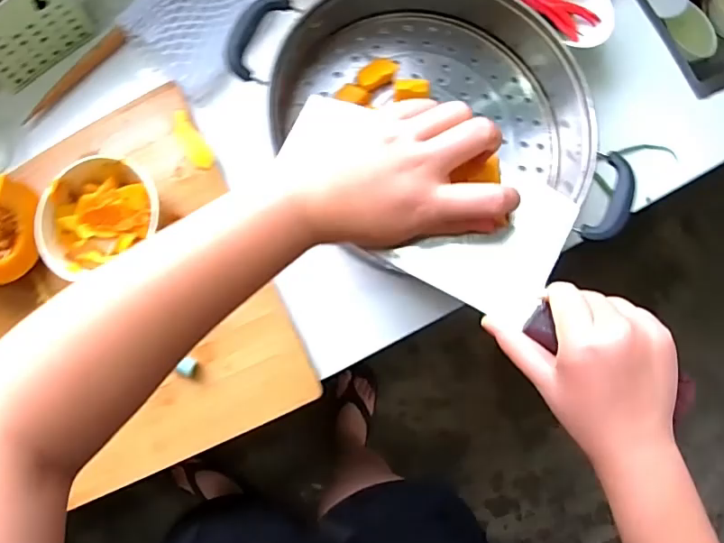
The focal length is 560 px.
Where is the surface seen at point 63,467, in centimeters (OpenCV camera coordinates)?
(-14.4, 9.2, 22.8)

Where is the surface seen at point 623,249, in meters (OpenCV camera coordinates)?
(0.740, -0.082, 1.456)

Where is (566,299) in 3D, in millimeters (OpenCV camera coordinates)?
(120, 14, 312)

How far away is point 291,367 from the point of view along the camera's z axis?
0.525m

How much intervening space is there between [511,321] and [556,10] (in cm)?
41.3

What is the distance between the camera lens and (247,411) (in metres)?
0.517

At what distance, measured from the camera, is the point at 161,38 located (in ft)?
1.672

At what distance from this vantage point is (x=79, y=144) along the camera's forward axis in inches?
21.01

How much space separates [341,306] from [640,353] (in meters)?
0.320

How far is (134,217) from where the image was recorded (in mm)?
480

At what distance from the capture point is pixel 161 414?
50.9cm

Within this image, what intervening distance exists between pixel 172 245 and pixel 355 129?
132mm

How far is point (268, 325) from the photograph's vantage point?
0.524 meters

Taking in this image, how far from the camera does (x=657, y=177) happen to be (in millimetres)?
595

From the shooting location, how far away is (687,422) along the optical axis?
1325mm
